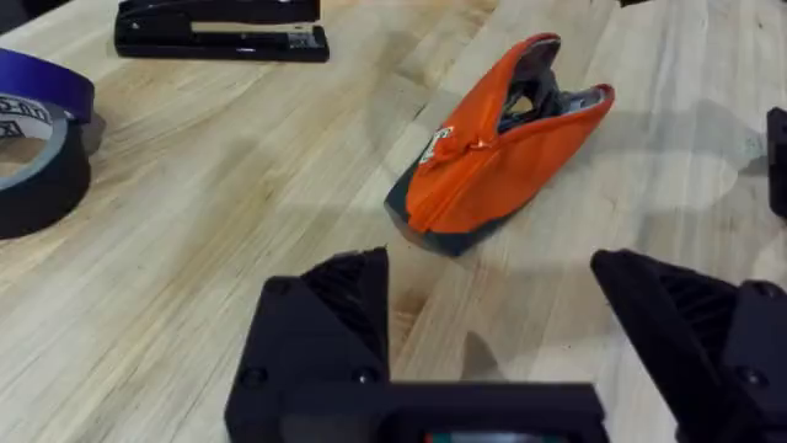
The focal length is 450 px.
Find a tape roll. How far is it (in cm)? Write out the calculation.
Position in the image: (44, 190)
Edges: (45, 103), (45, 227)
Size in pixels = 227 - 103 = 124 px
Real size ≈ 7.8 cm
Distance from the camera = focal length × real size / size in pixels = 450 × 7.8 / 124 = 28.3 cm
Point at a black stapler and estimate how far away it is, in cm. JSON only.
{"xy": [156, 35], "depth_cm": 38.2}
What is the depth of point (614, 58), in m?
0.58
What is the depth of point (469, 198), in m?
0.32
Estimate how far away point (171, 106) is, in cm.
37.0
